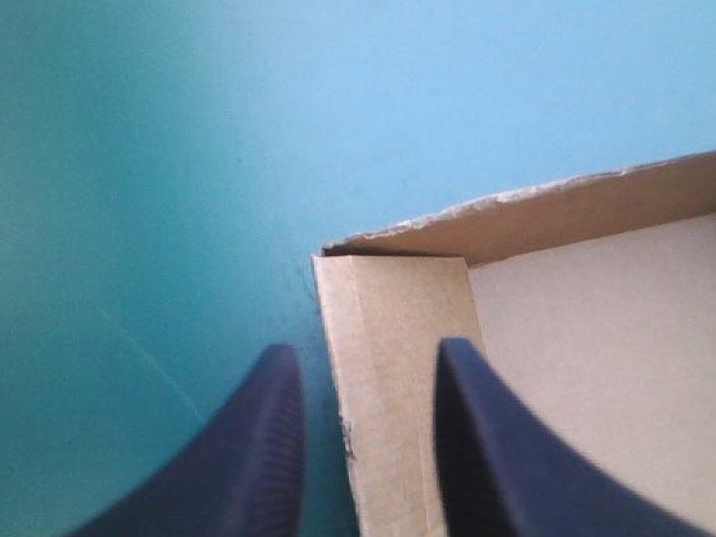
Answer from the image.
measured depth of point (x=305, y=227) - 36.4 cm
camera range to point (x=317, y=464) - 34.2 cm
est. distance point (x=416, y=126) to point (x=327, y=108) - 5.4 cm
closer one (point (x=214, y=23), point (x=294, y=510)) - point (x=294, y=510)
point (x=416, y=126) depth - 37.2 cm
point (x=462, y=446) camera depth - 9.5 cm
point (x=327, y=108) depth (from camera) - 37.5 cm
